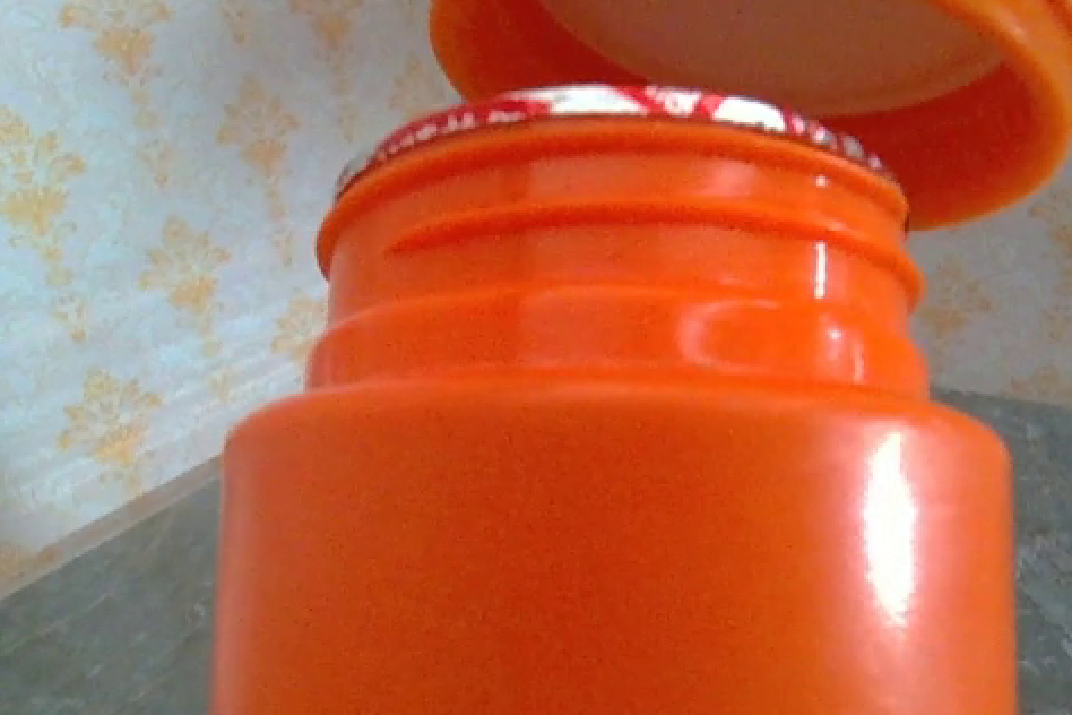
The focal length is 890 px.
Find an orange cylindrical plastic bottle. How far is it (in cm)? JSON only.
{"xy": [614, 666], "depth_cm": 4.8}
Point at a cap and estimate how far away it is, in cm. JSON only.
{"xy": [923, 37], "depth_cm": 8.0}
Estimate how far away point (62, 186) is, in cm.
42.2
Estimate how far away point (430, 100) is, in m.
0.634
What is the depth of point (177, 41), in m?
0.459
